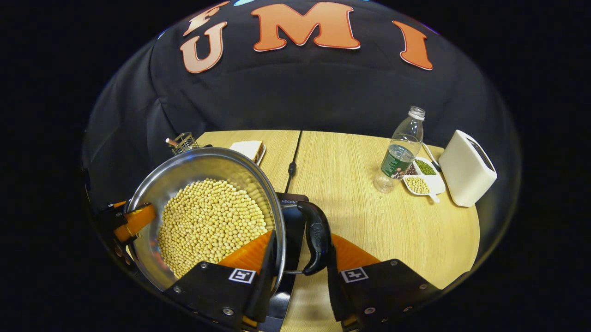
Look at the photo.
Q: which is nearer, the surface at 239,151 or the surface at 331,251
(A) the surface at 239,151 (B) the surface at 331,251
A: B
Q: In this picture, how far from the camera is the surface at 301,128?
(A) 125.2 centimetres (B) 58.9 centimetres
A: B
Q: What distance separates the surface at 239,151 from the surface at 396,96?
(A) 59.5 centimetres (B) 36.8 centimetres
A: A
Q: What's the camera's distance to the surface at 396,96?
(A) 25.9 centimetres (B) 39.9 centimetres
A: B
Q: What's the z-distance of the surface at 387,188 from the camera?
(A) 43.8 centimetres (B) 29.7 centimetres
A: B
